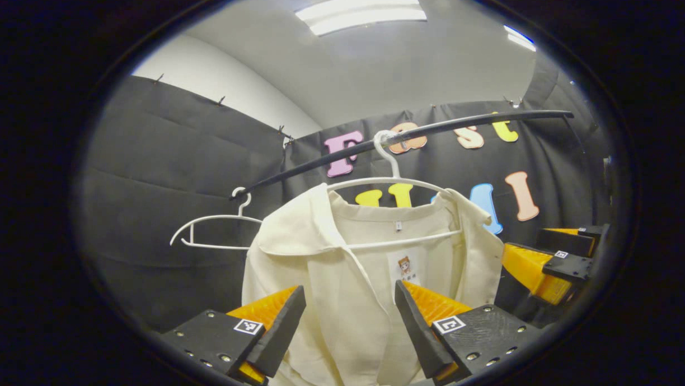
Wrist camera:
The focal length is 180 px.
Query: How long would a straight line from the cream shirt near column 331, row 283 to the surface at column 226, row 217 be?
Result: 41.2 centimeters
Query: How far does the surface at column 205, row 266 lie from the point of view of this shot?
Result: 58.6 centimeters
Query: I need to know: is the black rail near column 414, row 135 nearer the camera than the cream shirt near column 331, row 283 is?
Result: no
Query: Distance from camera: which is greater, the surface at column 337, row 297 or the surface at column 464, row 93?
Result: the surface at column 464, row 93
